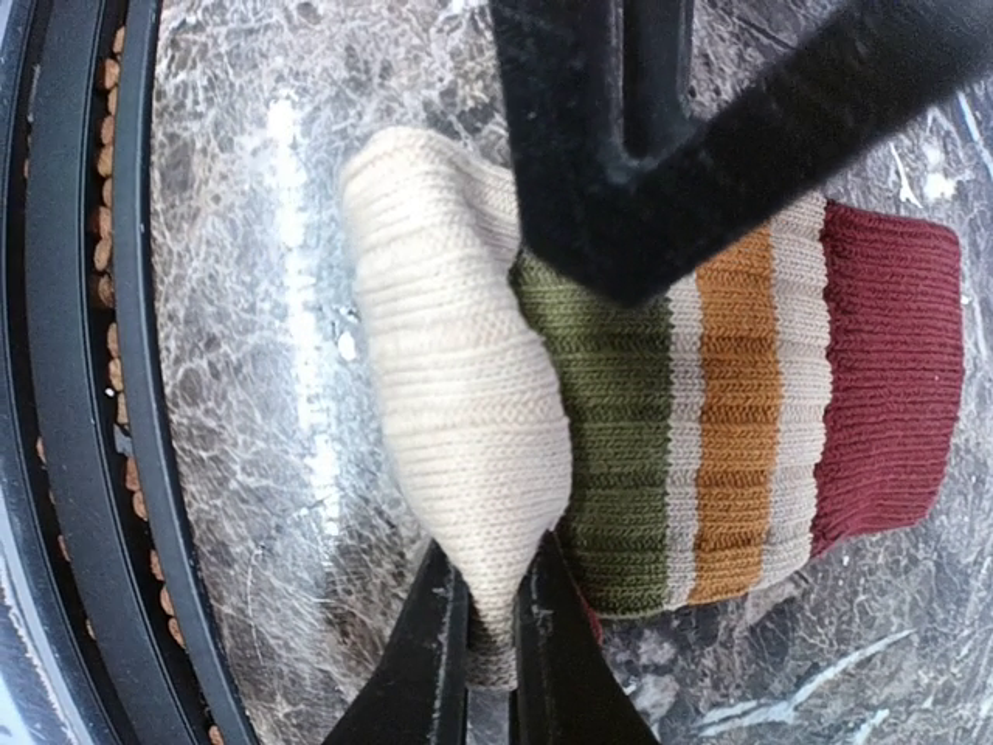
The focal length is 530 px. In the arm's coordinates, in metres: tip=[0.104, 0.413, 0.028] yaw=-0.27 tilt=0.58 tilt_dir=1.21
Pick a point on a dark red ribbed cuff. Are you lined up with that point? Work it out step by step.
Dark red ribbed cuff: at (894, 353)
Where the gripper would land: (488, 563)
Offset right in the image ≈ 0.080 m
Offset up in the image ≈ 0.034 m
Image right, in the arm's axes = (cos(yaw), sin(yaw)) = (cos(-0.27), sin(-0.27)) = (0.964, -0.267)
Image up, in the arm's axes = (-sin(yaw), cos(yaw)) = (0.267, 0.964)
Move = offset right * image right + offset up * image up = 0.080 * (0.964, -0.267) + 0.034 * (0.267, 0.964) = (0.086, 0.011) m
Goal = tip + move = (0.104, 0.413) + (0.086, 0.011) = (0.190, 0.424) m
Distance to move = sqrt(0.086^2 + 0.011^2) = 0.087 m
Lined up (within 0.02 m)? 0.087 >= 0.02, so no
